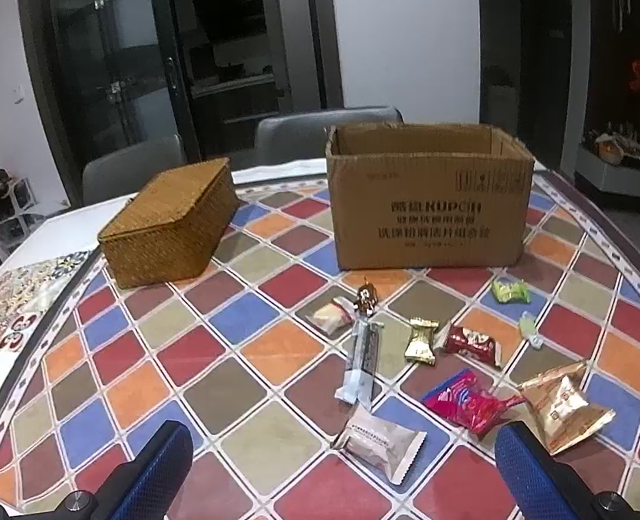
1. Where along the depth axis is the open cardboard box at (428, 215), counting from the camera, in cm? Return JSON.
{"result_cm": 40.0}
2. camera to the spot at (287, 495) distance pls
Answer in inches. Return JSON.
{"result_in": 9.2}
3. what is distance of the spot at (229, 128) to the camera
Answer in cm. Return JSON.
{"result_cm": 342.9}
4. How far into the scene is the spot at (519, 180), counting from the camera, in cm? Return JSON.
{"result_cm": 35.7}
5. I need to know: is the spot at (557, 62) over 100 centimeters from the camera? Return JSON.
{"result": true}
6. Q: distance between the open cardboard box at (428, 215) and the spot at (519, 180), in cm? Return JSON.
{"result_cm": 11.3}
